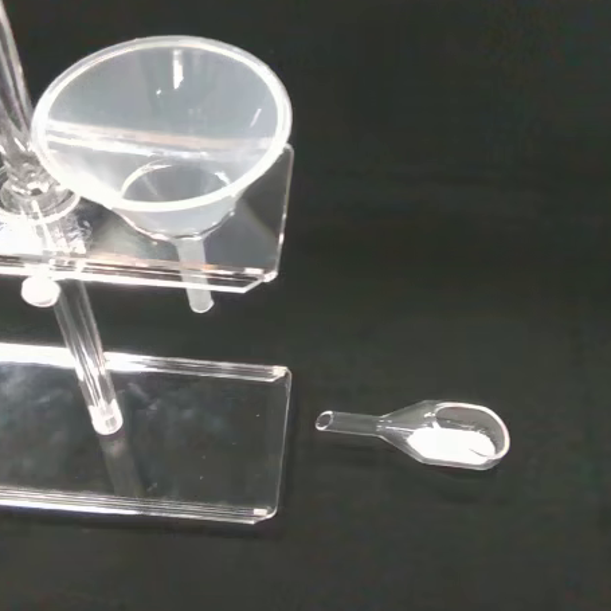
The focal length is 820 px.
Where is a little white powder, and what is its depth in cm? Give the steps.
Pixel: (435, 435)
Opposite edges: (407, 442), (494, 449)
Size in the image = √((494 - 407)² + (449 - 442)²) = 87 px
Actual size ≈ 4.8 cm
Distance = focal length · actual size / size in the image = 820 · 4.8 / 87 = 45.2 cm
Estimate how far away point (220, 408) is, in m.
0.471
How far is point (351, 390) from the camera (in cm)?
48.5
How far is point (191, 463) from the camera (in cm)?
44.9
